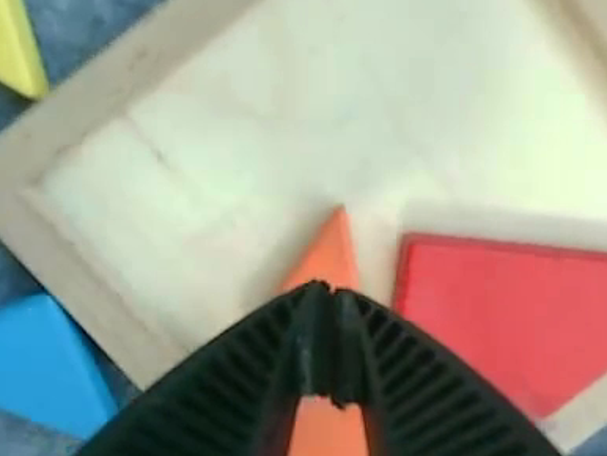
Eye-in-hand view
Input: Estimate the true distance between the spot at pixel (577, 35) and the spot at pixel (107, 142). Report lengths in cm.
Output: 9.4 cm
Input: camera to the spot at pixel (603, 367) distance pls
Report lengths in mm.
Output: 144 mm
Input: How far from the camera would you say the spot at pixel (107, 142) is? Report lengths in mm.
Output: 139 mm
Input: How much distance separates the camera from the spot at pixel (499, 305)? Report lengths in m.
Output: 0.140 m
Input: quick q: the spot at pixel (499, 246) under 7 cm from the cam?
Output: no
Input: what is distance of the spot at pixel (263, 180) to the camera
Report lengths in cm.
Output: 14.2 cm
